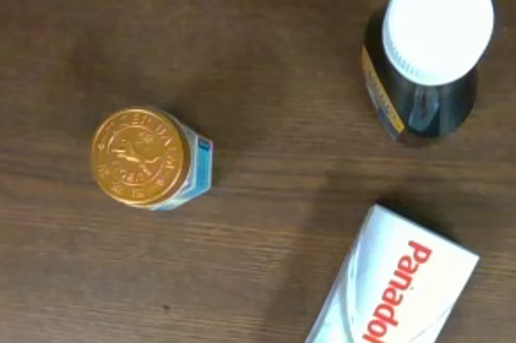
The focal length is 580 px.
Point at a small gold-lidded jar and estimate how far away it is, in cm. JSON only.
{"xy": [152, 158], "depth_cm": 22.6}
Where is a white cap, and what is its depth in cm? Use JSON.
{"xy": [439, 9], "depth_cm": 16.0}
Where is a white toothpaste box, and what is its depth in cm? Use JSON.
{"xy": [407, 269], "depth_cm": 24.5}
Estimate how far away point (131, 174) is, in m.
0.227
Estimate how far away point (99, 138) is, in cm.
22.7
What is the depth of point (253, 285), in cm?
28.0
